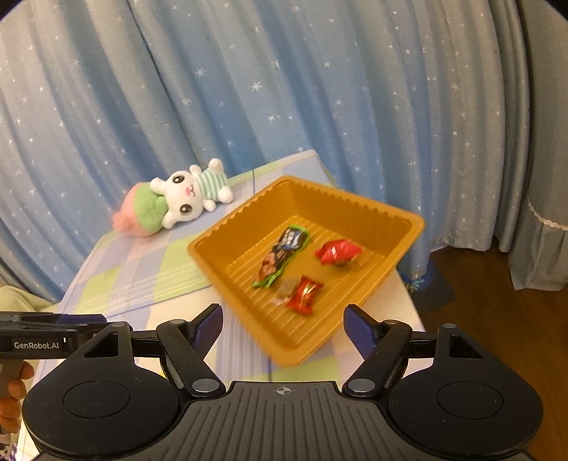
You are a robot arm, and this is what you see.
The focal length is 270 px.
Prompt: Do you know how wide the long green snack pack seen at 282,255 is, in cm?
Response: 3.2 cm

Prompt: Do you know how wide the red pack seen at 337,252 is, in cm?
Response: 3.1 cm

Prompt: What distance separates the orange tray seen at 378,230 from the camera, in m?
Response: 0.320 m

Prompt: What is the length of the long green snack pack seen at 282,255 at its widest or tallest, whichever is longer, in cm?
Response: 11.0 cm

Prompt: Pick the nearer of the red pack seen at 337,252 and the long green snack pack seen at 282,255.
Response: the red pack

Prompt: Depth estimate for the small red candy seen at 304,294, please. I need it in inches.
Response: 12.3 in

